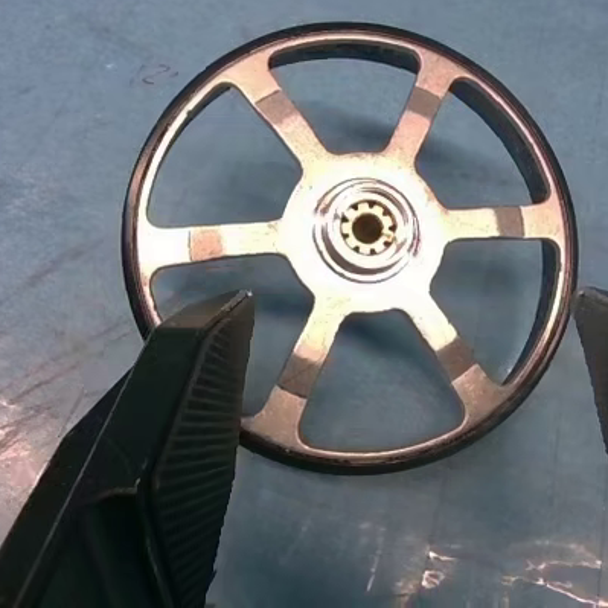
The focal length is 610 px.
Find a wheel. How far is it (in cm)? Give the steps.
Pixel: (363, 230)
Endpoints: (200, 75), (509, 412)
Apparent size = sqrt((509 - 200)**2 + (412 - 75)**2) = 457 px
Actual size ~ 8.6 cm
Distance = focal length * actual size / apparent size = 610 * 8.6 / 457 = 11.5 cm
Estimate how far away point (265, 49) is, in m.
0.113
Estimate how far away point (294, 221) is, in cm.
11.0
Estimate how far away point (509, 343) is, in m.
0.144
